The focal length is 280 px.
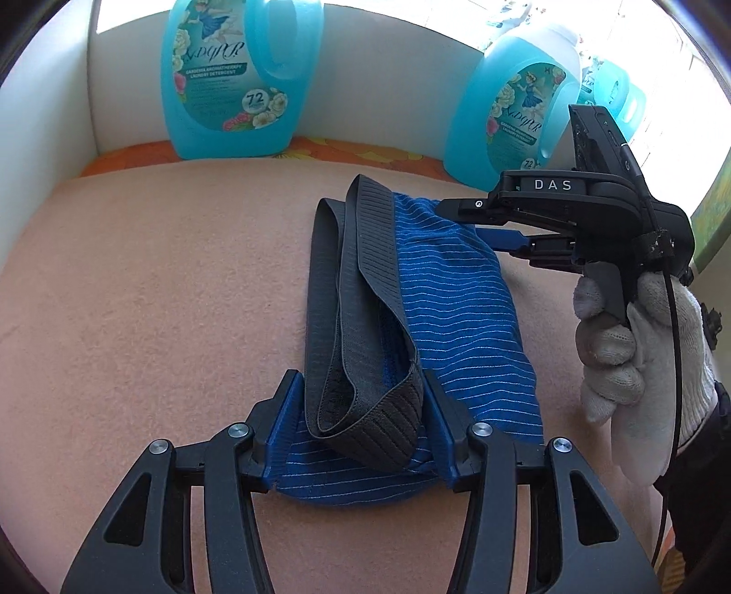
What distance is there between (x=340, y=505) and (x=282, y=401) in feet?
0.175

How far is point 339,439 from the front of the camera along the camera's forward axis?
3.49 inches

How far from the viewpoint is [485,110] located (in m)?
0.257

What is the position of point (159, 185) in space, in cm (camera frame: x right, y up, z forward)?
(-19.0, 11.2, 20.0)

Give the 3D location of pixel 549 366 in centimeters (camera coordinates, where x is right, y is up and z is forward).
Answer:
(14.4, -4.8, 17.6)

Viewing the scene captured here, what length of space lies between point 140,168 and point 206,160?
0.085m

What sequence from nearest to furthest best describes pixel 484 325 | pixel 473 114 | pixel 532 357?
pixel 484 325 < pixel 532 357 < pixel 473 114

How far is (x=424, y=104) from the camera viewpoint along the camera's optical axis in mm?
310

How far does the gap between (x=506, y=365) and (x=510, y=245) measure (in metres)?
0.124

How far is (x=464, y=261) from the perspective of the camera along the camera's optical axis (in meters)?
0.188

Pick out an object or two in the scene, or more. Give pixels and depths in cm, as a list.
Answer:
- peach blanket (159, 297): 13.8 cm
- dark grey waistband (360, 292): 13.8 cm
- blue pinstriped pants (457, 320): 15.7 cm

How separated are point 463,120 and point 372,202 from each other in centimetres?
22.3

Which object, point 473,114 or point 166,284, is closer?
point 166,284

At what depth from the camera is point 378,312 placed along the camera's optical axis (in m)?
0.136

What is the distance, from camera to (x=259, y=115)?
0.777ft

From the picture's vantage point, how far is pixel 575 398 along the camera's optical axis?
6.33 inches

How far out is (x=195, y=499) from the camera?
0.085m
